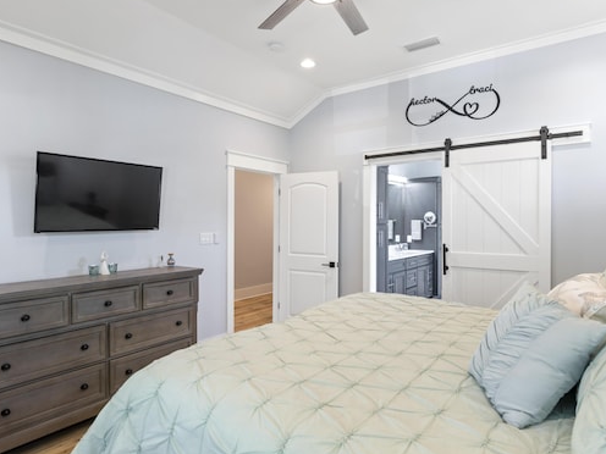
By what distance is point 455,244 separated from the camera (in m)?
3.73

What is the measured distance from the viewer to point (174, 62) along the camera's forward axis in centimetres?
341

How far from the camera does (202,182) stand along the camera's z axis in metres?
3.88

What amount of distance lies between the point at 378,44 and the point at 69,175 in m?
2.84

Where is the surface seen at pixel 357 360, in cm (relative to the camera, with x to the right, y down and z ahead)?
(23, 56, 155)

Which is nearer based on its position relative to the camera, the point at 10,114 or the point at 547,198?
the point at 10,114

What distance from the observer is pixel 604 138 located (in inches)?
120

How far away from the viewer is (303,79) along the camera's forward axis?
4.30 metres

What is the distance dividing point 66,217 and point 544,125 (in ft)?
13.2

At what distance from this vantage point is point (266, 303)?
21.1 feet

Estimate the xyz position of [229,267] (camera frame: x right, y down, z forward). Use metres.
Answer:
(-0.83, 0.46, 4.16)

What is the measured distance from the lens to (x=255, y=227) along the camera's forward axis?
7.12 meters

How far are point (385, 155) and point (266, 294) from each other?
3994mm

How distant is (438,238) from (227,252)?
4086 mm

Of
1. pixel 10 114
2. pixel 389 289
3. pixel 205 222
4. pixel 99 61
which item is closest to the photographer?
pixel 10 114

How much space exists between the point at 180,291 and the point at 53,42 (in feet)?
6.89

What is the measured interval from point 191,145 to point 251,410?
3.12 meters

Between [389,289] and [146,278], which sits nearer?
[146,278]

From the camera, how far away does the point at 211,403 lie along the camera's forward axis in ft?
4.08

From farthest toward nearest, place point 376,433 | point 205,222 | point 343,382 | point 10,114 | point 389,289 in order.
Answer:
point 389,289 > point 205,222 > point 10,114 > point 343,382 > point 376,433

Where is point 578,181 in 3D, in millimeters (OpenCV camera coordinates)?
(2335, -388, 3137)

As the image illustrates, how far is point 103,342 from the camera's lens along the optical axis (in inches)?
102
